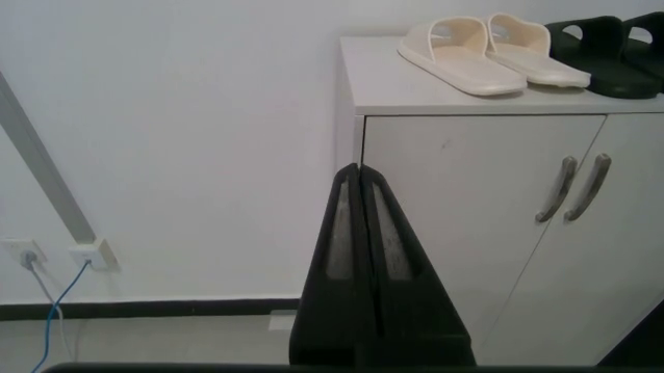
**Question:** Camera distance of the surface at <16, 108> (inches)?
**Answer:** Approximately 19.1 in.

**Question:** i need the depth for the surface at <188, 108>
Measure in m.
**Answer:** Approximately 0.505 m.

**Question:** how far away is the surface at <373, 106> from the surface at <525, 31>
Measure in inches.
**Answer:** That's roughly 8.8 in.

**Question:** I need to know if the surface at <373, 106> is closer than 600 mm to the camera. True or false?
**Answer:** true

